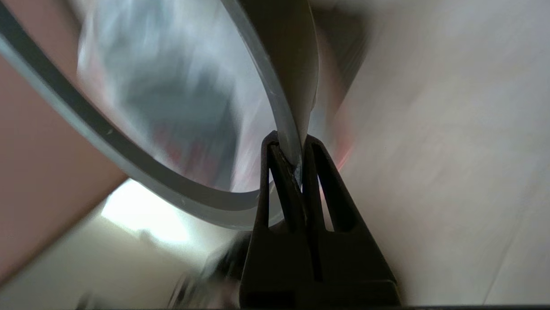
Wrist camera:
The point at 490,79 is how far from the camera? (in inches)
Maybe 14.7 inches.
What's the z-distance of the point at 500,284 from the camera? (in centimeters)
That's 58.0 centimeters.
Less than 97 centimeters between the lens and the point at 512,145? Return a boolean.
True
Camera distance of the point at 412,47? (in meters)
I'd say 0.398 meters.
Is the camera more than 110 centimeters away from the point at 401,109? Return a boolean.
False
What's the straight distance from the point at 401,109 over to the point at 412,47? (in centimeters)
10.2 centimeters
